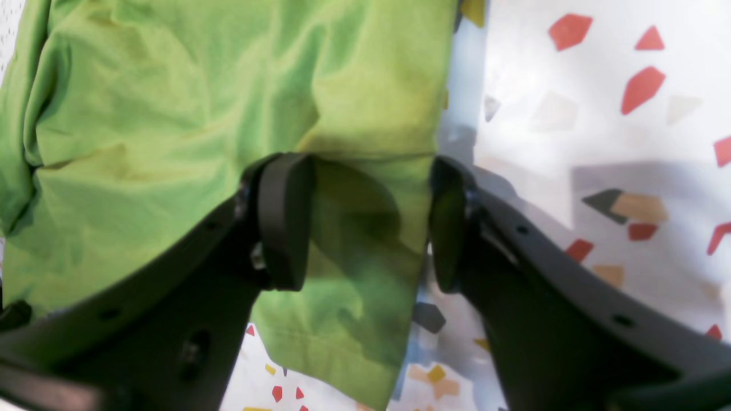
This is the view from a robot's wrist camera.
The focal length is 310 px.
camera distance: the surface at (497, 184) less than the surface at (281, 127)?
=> Yes.
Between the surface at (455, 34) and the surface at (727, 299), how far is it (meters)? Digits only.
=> 0.098
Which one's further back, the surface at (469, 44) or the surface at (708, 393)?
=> surface at (469, 44)
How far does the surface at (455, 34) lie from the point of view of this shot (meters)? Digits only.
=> 0.089
